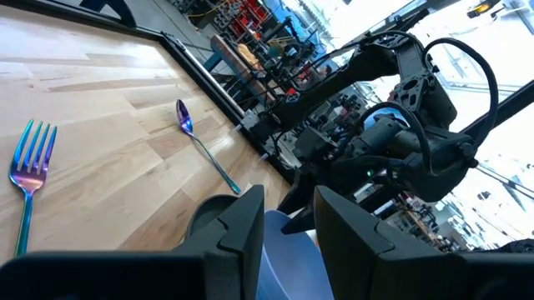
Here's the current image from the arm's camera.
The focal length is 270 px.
Measured along the approach axis, the fingertips are short of the fork by 4.1 inches.
Straight-line range from the fingertips to the spoon: 17.3 inches.
The left-right offset of the fork with respect to the end effector is 8.3 inches left.
